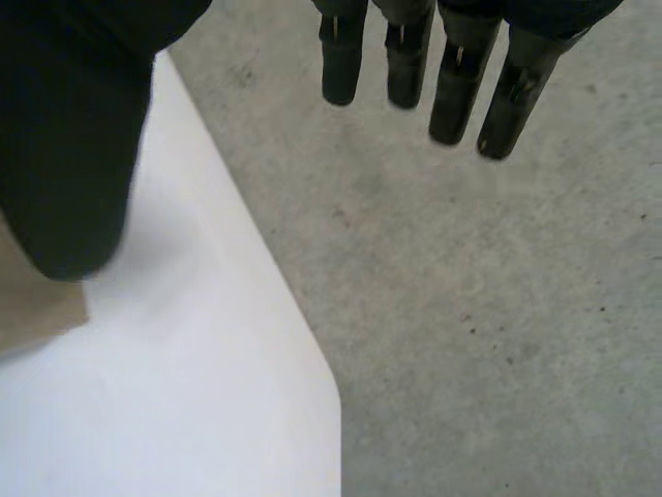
What's the z-distance of the spot at (363, 51) from the camera in meters? Digits only. -> 0.478
How far from the camera would you say the spot at (596, 55) is in meters? Digits only. -> 0.473
Quick one: depth of the spot at (425, 472) in meters? Digits only. -> 0.638
Camera-to-spot at (658, 163) range in meters? Digits only. -> 0.503
Please tell me the depth of the spot at (587, 116) as seen from the camera. In meters, please. Digits only. -> 0.491
Next, the distance between the spot at (363, 51) and the spot at (611, 139). In meters, please. Digits only. -> 0.324
Please tell me the depth of the spot at (530, 259) as seen from the camera. In meters, please. Digits only. -> 0.542
